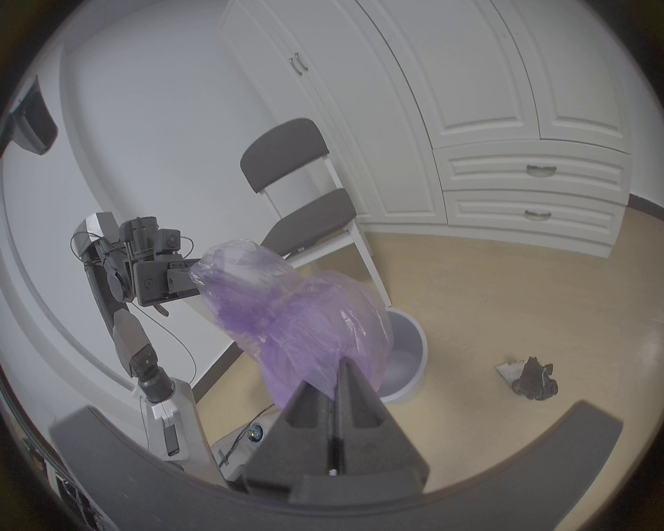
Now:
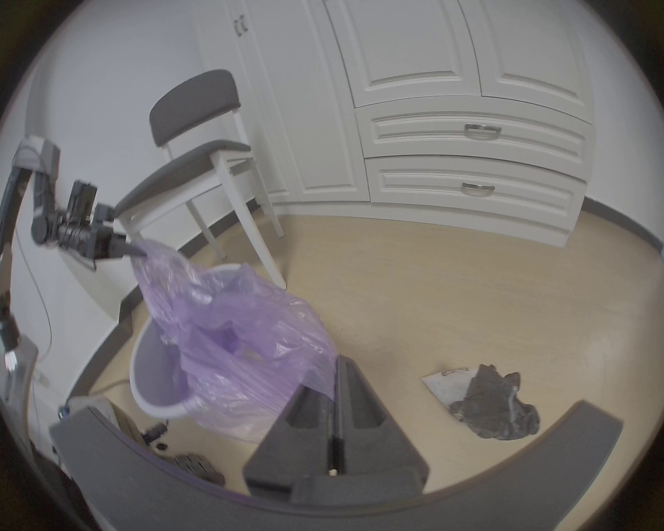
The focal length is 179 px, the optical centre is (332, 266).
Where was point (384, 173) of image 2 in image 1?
[460, 202]
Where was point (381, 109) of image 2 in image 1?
[456, 151]
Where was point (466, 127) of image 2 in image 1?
[528, 167]
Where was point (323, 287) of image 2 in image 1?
[421, 304]
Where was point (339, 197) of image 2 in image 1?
[419, 220]
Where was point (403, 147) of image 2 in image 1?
[476, 182]
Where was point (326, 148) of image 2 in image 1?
[407, 181]
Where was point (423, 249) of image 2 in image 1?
[495, 268]
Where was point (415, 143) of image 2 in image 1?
[486, 180]
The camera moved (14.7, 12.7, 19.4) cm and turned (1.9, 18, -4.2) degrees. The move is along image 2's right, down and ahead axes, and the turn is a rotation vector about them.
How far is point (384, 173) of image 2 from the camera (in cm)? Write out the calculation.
Match in image 1: (460, 202)
Lens distortion: too large to triangulate
Depth by eye ≈ 60.4 cm
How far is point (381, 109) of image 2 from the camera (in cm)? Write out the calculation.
Match in image 1: (456, 151)
Lens distortion: too large to triangulate
Depth by eye ≈ 44.8 cm
